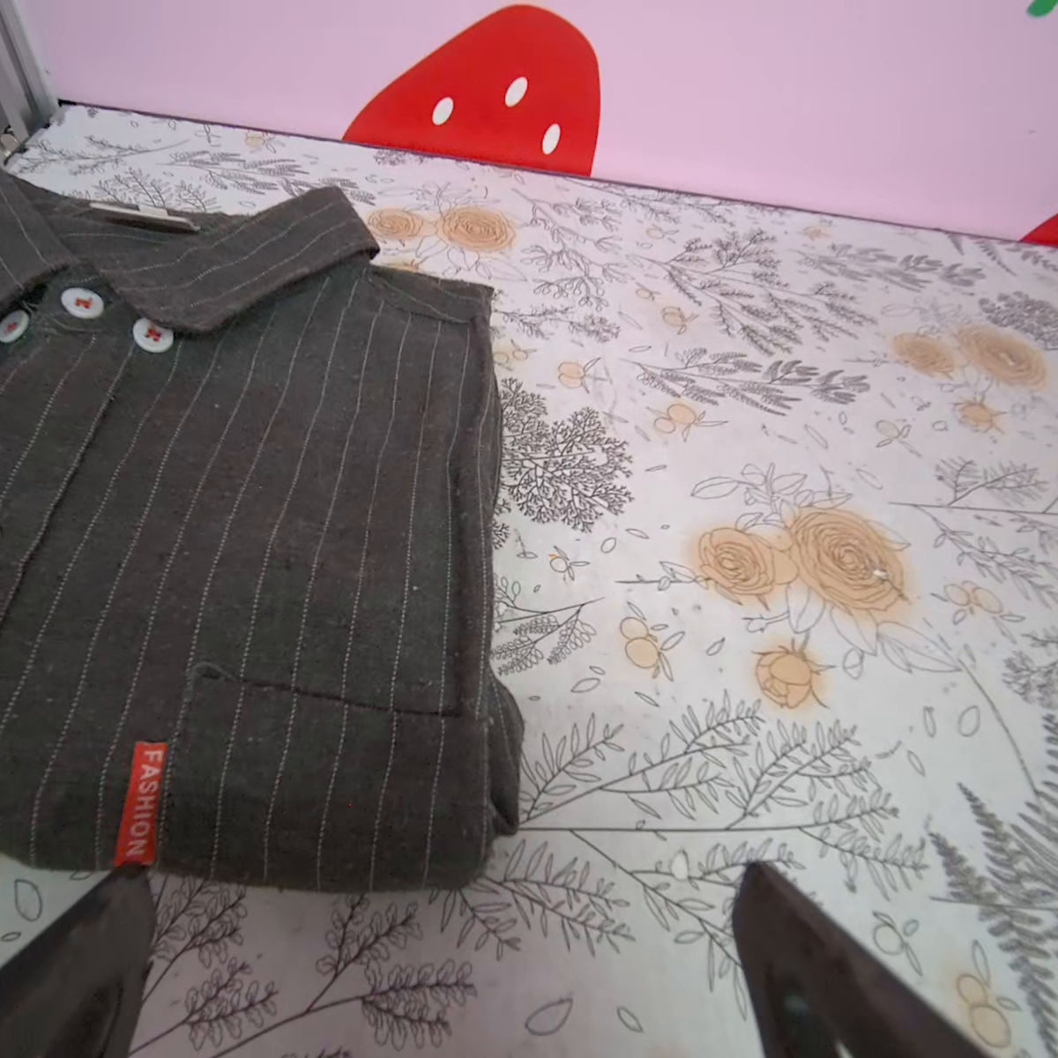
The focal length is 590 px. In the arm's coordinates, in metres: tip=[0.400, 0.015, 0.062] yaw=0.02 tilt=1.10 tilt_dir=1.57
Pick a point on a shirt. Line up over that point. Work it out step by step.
Shirt: at (65, 549)
Where the gripper would land: (433, 930)
Error right in the image ≈ -0.095 m
Error up in the image ≈ 0.074 m
Image right, in the arm's axes = (cos(yaw), sin(yaw)) = (cos(0.02), sin(0.02)) = (1.000, 0.020)
Image up, in the arm's axes = (-sin(yaw), cos(yaw)) = (-0.020, 1.000)
Move = error right · image right + error up · image up = -0.095 · (1.000, 0.020) + 0.074 · (-0.020, 1.000) = (-0.096, 0.072) m
Target = tip + move = (0.400, 0.015) + (-0.096, 0.072) = (0.304, 0.087) m
Distance to move = √((-0.096)² + 0.072²) = 0.120 m
Lined up before moving (within 0.02 m)? 0.120 ≥ 0.02, so no
